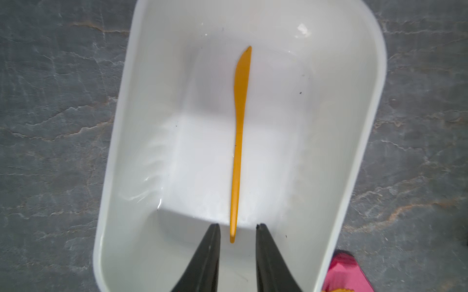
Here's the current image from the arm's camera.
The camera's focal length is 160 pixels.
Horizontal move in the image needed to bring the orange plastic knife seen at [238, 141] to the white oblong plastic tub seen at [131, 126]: left.
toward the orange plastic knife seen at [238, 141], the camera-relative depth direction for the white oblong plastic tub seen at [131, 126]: farther
